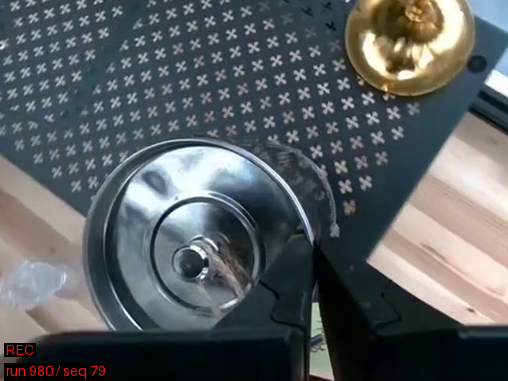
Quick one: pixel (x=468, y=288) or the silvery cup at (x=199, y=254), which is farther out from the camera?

Pixel (x=468, y=288)

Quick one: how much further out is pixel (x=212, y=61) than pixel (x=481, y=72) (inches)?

1.3 inches

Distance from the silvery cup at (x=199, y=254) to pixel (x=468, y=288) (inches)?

11.0 inches

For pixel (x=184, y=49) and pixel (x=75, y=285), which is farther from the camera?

Pixel (x=75, y=285)

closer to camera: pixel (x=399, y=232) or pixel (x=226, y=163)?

Pixel (x=226, y=163)

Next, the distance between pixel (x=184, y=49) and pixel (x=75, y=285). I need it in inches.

9.4 inches

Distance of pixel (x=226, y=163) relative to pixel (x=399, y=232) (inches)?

9.6 inches

